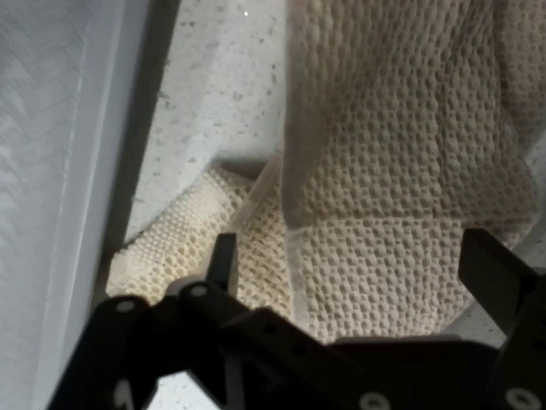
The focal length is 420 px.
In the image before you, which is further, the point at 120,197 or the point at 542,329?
the point at 120,197

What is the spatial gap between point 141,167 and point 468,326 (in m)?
0.214

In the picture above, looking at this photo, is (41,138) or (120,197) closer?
(41,138)

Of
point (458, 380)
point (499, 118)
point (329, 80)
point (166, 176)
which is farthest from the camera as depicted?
point (166, 176)

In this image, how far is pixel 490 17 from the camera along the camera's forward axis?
0.504ft

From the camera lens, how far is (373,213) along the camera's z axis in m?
0.164

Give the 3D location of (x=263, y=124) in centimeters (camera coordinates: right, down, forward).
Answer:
(-0.4, -3.5, 17.9)

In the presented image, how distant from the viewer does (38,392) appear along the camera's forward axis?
0.234m

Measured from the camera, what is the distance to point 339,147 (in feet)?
0.521

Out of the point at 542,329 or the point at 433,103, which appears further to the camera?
the point at 433,103

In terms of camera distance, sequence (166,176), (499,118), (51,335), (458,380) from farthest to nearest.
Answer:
1. (51,335)
2. (166,176)
3. (499,118)
4. (458,380)

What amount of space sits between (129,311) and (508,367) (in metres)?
0.084

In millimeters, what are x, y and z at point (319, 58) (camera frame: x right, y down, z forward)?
(15, -48, 136)

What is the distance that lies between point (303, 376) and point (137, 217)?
13.8 centimetres

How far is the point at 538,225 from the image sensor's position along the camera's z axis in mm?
226

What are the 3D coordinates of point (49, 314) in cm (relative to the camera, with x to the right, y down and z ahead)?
(-11.2, 5.5, 20.8)

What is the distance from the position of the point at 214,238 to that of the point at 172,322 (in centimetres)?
8.1

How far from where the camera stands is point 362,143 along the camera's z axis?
0.159 metres

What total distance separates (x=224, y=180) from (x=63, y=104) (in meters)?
0.069

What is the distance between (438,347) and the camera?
93 mm

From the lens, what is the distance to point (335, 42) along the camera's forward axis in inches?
5.34

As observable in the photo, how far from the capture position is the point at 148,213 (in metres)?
0.192
